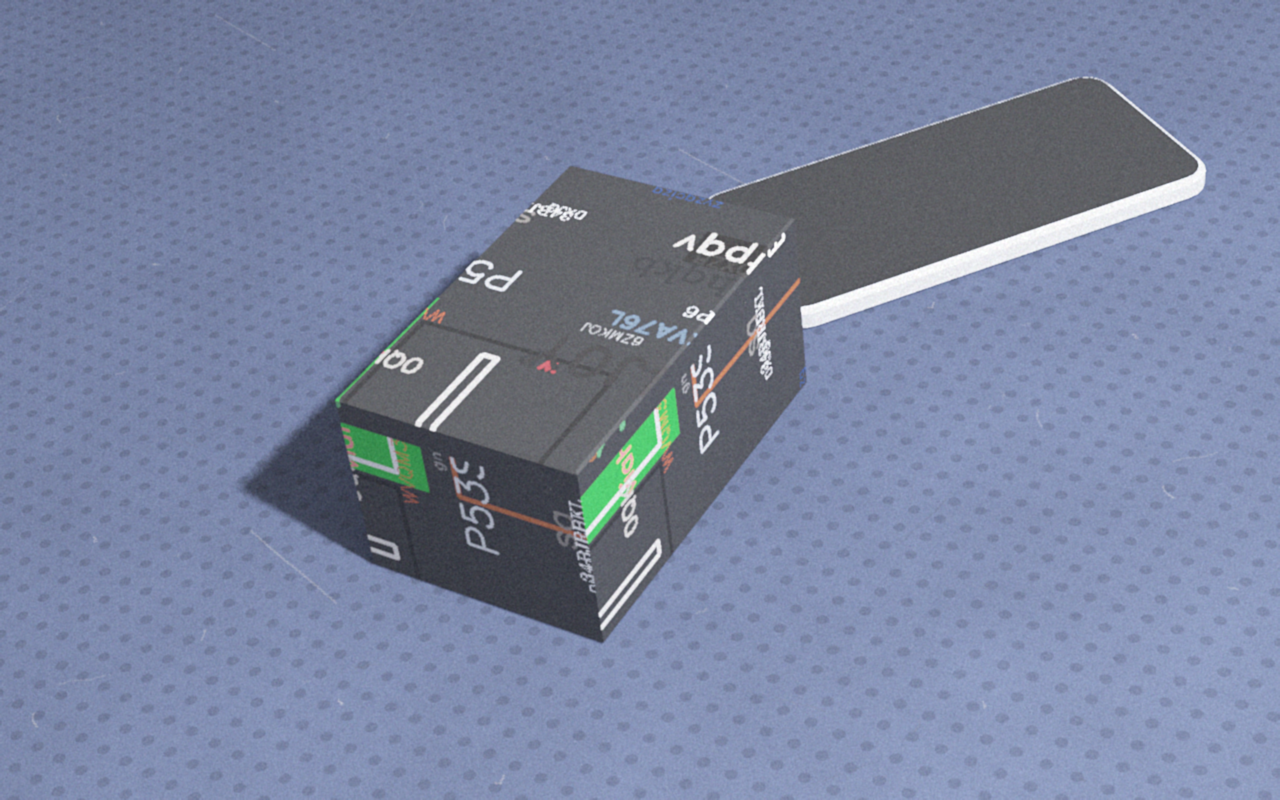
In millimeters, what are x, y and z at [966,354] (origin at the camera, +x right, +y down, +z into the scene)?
(99, -14, 684)

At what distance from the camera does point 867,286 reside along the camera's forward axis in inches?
27.66

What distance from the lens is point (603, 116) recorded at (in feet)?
2.658

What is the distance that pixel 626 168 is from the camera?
0.783 m

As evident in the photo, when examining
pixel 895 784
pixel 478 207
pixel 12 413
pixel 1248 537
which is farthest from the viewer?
pixel 478 207

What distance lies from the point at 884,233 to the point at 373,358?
167 millimetres

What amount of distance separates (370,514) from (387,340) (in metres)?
0.108

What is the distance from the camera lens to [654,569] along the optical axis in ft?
2.035

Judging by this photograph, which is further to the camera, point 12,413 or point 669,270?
point 12,413

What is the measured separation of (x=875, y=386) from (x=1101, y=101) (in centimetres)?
16.0

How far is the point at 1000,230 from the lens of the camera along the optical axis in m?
0.718

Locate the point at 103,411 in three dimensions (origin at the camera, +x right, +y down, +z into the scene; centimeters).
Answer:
(-16.7, 0.4, 70.6)

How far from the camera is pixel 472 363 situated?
1.986 ft

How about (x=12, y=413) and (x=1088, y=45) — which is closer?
(x=12, y=413)

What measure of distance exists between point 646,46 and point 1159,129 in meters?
0.198

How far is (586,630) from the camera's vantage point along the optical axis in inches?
23.81

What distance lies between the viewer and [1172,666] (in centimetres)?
57.8

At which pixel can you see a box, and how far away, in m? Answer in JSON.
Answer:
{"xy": [578, 398], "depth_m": 0.589}
